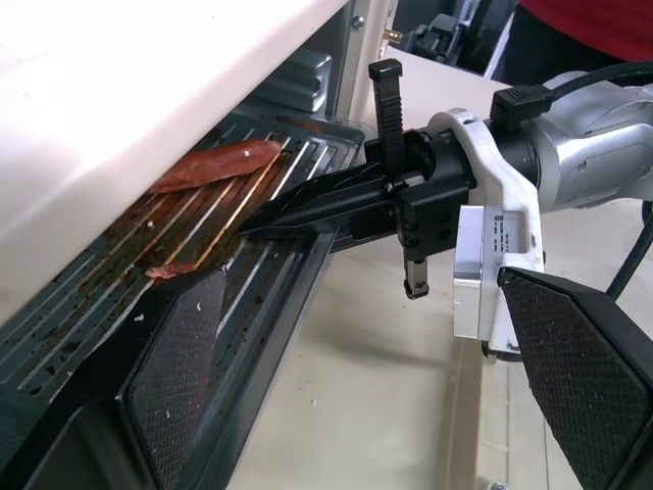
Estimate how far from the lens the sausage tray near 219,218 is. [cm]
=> The camera is 20.6 cm from the sausage tray near 219,218.
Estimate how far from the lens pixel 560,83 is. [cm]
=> The camera is 18.6 cm from pixel 560,83.
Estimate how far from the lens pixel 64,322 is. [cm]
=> The camera is 16.2 cm from pixel 64,322.
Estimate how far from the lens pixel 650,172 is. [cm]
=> The camera is 18.8 cm from pixel 650,172.
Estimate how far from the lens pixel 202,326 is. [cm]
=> The camera is 8.5 cm from pixel 202,326.
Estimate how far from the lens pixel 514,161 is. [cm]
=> The camera is 17.6 cm from pixel 514,161.
